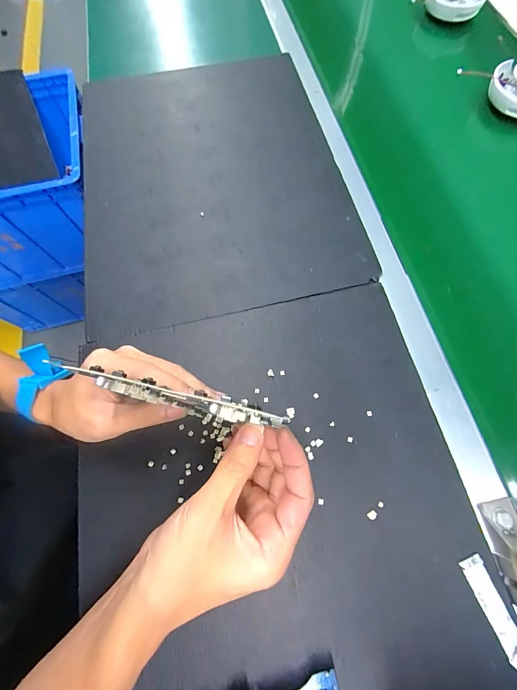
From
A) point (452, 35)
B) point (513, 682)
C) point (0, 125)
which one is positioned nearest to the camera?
point (513, 682)

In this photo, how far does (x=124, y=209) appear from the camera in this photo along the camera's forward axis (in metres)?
0.425

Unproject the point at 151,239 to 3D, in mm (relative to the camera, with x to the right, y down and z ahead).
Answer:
(-137, -138, 406)

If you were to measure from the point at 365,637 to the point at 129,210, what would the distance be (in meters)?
0.532

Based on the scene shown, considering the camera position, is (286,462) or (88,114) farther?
(88,114)

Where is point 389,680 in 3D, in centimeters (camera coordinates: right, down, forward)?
(10.7, 27.1, 24.7)

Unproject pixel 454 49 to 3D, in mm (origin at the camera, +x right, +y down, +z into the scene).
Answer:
(417, -626, 597)

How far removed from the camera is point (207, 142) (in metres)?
0.465

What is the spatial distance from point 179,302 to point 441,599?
1.280 feet

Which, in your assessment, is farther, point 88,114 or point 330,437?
point 88,114

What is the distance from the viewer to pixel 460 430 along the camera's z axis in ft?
1.001

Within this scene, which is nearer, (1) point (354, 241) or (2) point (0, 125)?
(1) point (354, 241)

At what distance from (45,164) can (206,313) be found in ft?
2.778

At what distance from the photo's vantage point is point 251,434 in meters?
0.192

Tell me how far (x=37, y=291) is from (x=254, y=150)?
89.0 centimetres

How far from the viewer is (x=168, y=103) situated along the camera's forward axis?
0.517 m

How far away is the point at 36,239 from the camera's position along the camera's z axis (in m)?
0.832

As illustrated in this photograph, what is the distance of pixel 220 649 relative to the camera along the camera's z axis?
0.884 feet

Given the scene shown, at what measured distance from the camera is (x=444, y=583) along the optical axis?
0.263 meters

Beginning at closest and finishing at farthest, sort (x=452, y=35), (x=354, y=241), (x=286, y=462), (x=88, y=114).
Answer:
(x=286, y=462) < (x=354, y=241) < (x=88, y=114) < (x=452, y=35)

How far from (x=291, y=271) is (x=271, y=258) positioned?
1.27 inches

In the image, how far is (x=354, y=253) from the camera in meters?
0.391

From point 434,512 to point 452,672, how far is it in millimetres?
115
